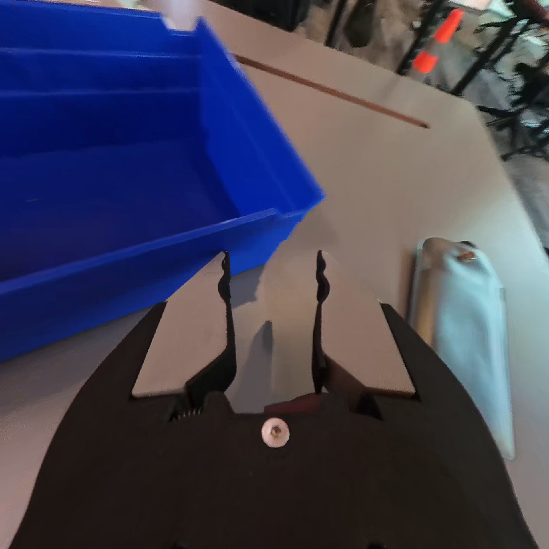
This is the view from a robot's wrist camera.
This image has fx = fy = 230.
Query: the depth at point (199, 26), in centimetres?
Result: roughly 20.2 centimetres
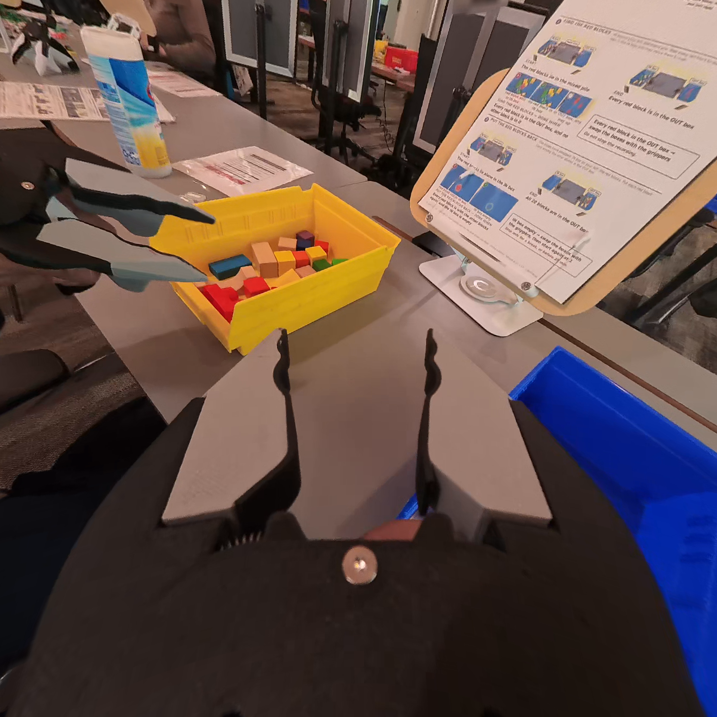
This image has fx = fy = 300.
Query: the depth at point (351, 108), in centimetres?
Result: roughly 252.2 centimetres
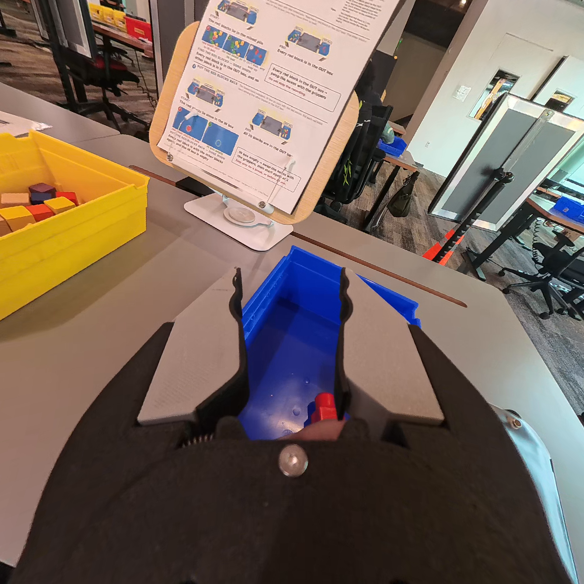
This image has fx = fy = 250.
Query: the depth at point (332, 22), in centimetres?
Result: roughly 38.2 centimetres
